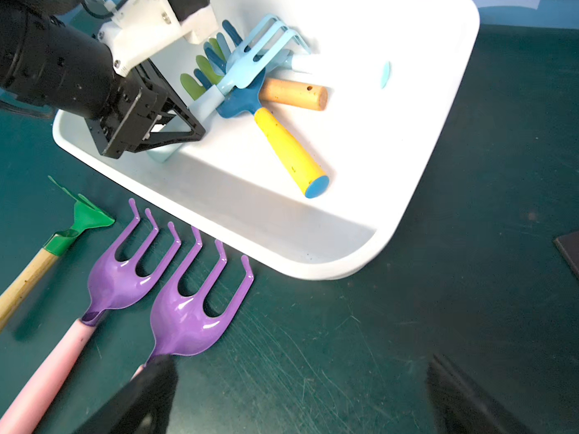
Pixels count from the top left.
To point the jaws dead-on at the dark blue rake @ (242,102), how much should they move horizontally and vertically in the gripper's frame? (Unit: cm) 5.9 centimeters to the left; 6.0 centimeters up
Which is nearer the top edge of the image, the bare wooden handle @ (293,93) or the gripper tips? the bare wooden handle @ (293,93)
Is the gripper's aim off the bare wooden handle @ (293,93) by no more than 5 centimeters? nope
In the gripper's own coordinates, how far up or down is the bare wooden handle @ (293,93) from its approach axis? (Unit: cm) 6.9 centimeters up
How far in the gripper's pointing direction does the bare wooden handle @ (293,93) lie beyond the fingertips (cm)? 25.7 centimeters
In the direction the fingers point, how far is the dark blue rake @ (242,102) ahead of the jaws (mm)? 261 millimeters
